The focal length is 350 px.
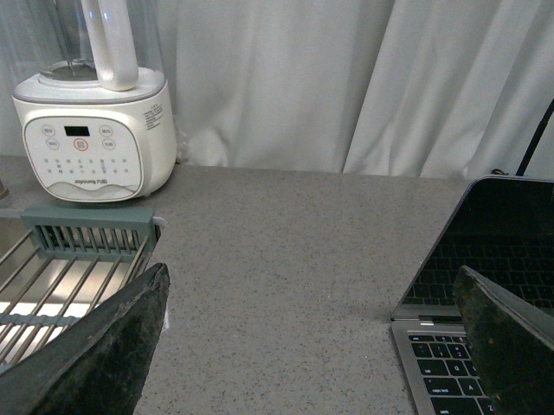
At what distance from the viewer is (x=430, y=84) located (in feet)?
2.04

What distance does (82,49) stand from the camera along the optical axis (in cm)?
52.7

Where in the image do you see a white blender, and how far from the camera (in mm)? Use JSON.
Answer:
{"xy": [86, 130], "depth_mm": 466}

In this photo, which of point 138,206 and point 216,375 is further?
point 138,206

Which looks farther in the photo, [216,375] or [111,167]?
[111,167]

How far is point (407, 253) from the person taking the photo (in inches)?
19.76

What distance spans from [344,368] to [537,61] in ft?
2.00

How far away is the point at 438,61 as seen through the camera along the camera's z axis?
0.60 meters

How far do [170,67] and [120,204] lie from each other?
0.26m

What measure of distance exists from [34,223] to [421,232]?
0.61 metres

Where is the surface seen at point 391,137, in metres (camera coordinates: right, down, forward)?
(0.227, -0.147, 0.680)

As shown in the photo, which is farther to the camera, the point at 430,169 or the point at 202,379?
the point at 430,169

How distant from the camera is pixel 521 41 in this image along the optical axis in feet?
1.82

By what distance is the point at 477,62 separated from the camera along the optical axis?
56.7 centimetres

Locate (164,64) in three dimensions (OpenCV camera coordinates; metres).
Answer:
(-0.200, -0.263, 0.609)

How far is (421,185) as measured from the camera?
0.68 m

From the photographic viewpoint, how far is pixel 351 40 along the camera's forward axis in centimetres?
55.7

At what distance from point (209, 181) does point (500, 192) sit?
19.34 inches
